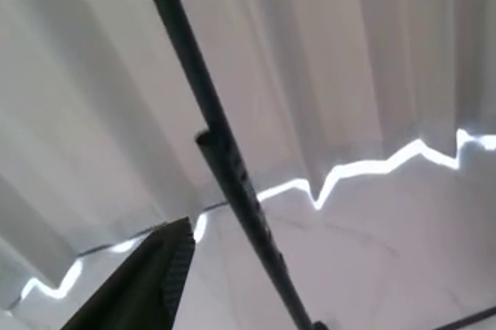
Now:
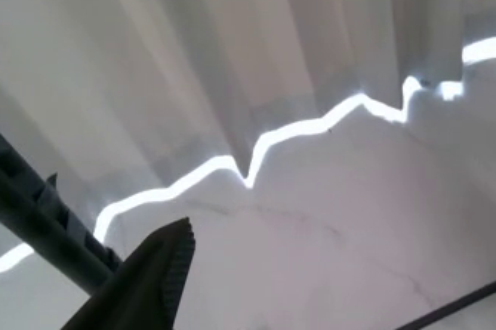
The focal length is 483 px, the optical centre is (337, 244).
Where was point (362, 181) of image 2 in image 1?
[415, 210]
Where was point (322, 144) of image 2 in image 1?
[385, 181]
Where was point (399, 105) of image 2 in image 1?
[452, 154]
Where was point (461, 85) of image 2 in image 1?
out of view
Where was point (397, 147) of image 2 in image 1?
[447, 186]
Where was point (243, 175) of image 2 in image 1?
[314, 198]
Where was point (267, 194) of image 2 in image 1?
[336, 215]
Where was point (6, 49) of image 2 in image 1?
[163, 96]
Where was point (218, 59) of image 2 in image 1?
[312, 109]
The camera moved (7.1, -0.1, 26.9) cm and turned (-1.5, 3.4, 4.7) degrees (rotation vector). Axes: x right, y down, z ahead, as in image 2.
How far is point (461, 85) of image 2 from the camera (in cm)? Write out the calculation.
In image 1: out of view, so can't triangulate
Depth ≈ 119.4 cm
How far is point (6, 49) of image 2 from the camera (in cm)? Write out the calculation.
In image 1: (163, 96)
Lens distortion: too large to triangulate
Depth ≈ 82.8 cm
